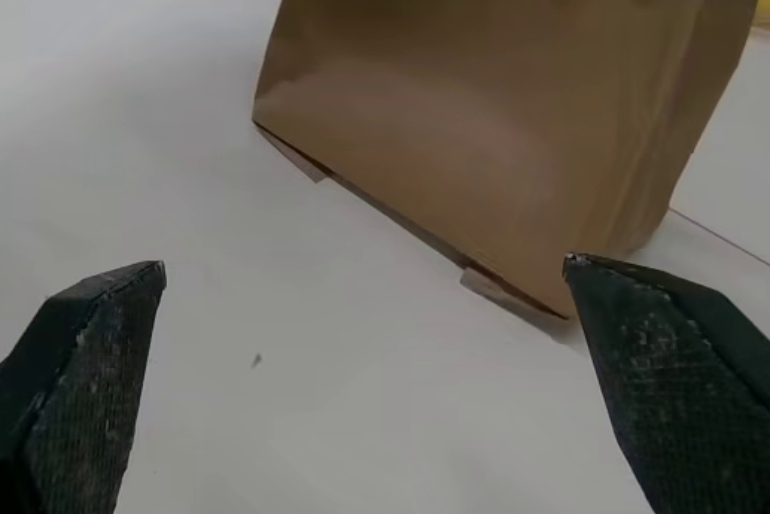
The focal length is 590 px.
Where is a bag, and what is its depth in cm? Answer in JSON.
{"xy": [490, 90], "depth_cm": 25.5}
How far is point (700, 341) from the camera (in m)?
0.069
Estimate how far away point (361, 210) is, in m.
0.305
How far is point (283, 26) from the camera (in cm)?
31.4
